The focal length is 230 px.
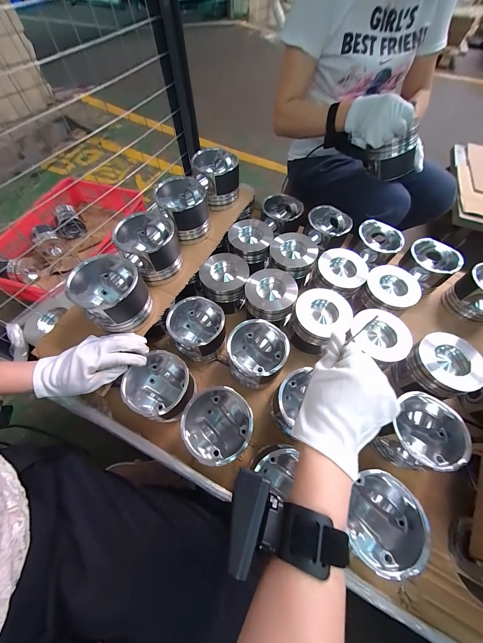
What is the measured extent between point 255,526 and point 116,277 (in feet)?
1.384

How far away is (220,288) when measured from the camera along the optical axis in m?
0.503

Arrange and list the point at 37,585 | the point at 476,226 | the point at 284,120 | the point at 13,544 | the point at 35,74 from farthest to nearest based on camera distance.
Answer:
1. the point at 35,74
2. the point at 476,226
3. the point at 284,120
4. the point at 37,585
5. the point at 13,544

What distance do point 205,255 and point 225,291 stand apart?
4.16 inches

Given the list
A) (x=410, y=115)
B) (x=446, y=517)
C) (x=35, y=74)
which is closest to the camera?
(x=446, y=517)

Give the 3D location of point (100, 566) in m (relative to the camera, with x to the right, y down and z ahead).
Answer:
(-0.169, 0.293, 0.280)

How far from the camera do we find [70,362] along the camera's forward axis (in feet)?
1.192

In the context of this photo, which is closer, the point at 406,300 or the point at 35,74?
the point at 406,300

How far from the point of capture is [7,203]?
1.296 m

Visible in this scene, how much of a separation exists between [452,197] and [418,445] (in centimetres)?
71.7

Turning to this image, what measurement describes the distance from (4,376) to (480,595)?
76.5 centimetres

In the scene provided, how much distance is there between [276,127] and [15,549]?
102.1cm

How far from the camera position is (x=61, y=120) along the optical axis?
1.533 meters

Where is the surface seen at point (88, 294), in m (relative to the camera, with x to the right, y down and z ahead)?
(-0.247, -0.044, 0.377)

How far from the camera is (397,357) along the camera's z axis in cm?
42.8

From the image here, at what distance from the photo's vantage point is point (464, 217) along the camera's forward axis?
0.982 metres

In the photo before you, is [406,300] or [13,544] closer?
[13,544]

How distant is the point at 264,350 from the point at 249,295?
0.118 meters

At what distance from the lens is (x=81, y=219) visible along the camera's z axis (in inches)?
44.19

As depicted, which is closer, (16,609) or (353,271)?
(16,609)

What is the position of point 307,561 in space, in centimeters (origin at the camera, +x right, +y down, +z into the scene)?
(4.6, 16.9, 16.4)

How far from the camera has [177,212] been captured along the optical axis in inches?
18.78

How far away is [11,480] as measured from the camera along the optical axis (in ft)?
0.901
